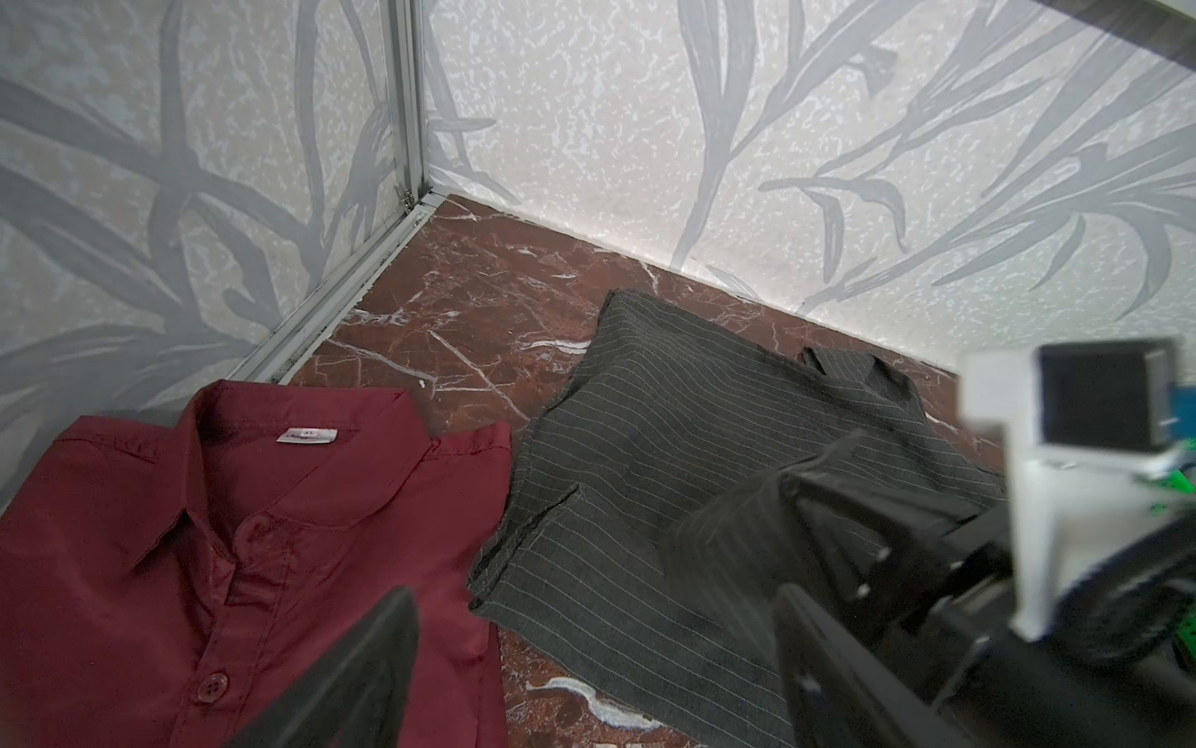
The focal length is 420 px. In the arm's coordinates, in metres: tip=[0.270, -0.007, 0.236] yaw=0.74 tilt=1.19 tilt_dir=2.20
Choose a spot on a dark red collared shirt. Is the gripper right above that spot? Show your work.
Dark red collared shirt: pixel (194, 518)
Going straight down, the gripper lands at: (499, 710)
Gap right in the picture ≈ -0.180 m
Gap up in the picture ≈ 0.073 m
Picture right, in the arm's axes = (cos(yaw), sin(yaw)) = (cos(0.74), sin(0.74)) = (0.738, 0.674)
Picture up, in the arm's axes = (-sin(yaw), cos(yaw)) = (-0.674, 0.738)
Move = gap right · picture right + gap up · picture up = -0.180 · (0.738, 0.674) + 0.073 · (-0.674, 0.738) = (-0.182, -0.067) m
Target = tip + move = (0.270, -0.007) + (-0.182, -0.067) = (0.088, -0.074) m
Length of the move = √((-0.182)² + (-0.067)²) = 0.194 m
Lined up (within 0.02 m)? 0.194 ≥ 0.02, so no
